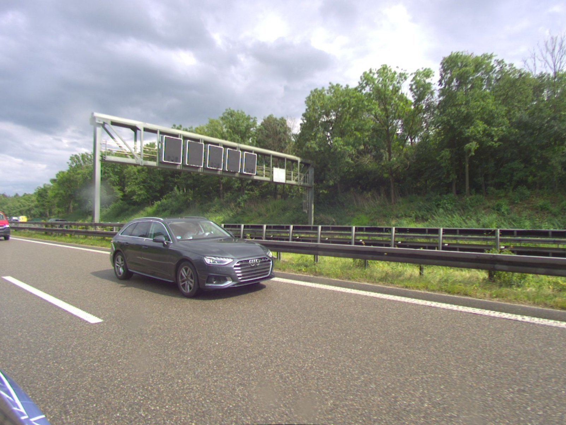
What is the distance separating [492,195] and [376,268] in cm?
3025

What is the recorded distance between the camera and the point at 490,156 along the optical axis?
112 ft

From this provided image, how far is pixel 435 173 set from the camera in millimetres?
35376

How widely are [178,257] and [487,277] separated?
629 centimetres

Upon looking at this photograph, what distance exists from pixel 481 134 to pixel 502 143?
199cm

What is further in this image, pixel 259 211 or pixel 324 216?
pixel 259 211

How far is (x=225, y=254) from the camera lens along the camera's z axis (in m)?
7.61

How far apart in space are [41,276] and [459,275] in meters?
9.97

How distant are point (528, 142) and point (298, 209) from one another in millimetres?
24854

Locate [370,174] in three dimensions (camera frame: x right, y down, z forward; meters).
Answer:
(10.36, -4.30, 41.36)

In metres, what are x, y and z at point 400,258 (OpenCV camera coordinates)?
(2.52, 0.96, 7.54)

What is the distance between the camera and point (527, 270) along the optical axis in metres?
5.98

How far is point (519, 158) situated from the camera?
3196cm

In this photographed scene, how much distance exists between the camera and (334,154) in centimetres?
4007

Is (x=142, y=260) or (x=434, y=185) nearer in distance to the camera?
(x=142, y=260)

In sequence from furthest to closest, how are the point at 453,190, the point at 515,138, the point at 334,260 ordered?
the point at 453,190, the point at 515,138, the point at 334,260

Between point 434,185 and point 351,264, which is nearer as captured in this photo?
point 351,264

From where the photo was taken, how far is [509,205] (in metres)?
30.3

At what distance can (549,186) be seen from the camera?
99.3ft

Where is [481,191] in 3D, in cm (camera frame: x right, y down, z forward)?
(1918, -200, 3372)

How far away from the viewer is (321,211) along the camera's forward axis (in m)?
42.6

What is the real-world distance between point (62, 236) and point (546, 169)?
39819 millimetres

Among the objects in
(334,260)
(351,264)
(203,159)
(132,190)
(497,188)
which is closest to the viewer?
(351,264)
